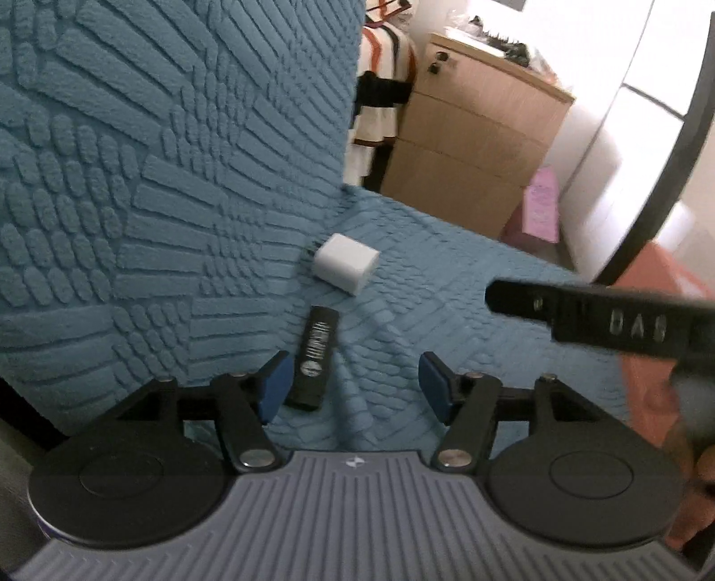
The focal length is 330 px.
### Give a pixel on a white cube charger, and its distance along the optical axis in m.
<346, 270>, 0.27m

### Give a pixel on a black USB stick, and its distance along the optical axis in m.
<314, 358>, 0.23m

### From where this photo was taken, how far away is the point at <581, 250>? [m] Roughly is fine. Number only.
1.02

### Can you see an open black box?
No

